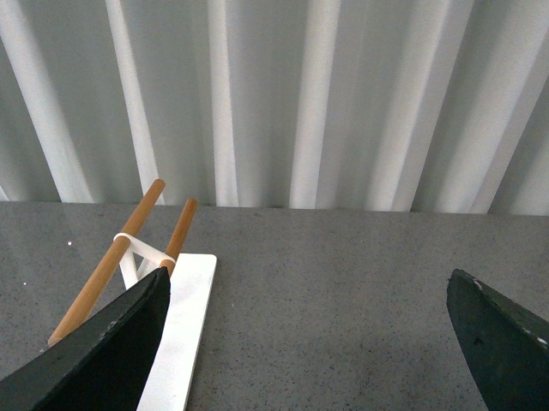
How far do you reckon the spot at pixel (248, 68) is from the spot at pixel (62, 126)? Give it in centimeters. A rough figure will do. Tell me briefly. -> From the spot at pixel (248, 68) to the spot at pixel (62, 126) it is 33 cm.
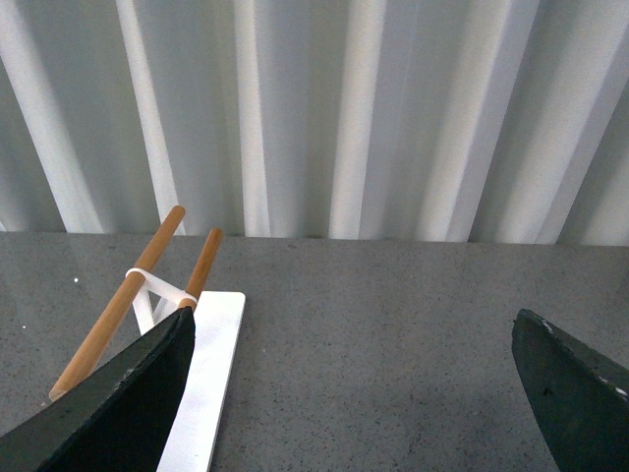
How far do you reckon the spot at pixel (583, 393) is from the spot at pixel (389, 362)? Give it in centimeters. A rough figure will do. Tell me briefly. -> From the spot at pixel (583, 393) to the spot at pixel (389, 362) it is 38 cm.
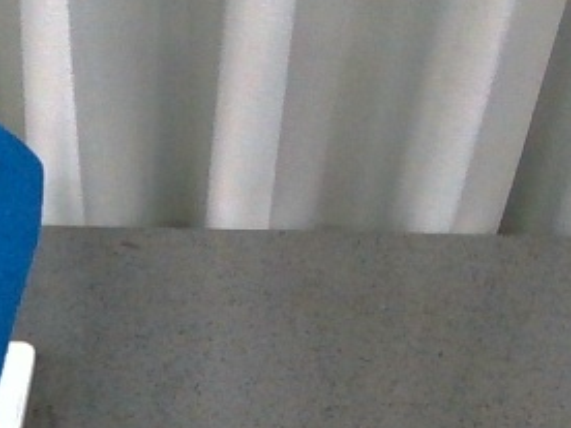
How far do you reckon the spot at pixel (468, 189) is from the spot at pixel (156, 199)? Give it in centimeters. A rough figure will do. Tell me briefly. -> From the spot at pixel (468, 189) to the spot at pixel (156, 199) it is 25 cm.
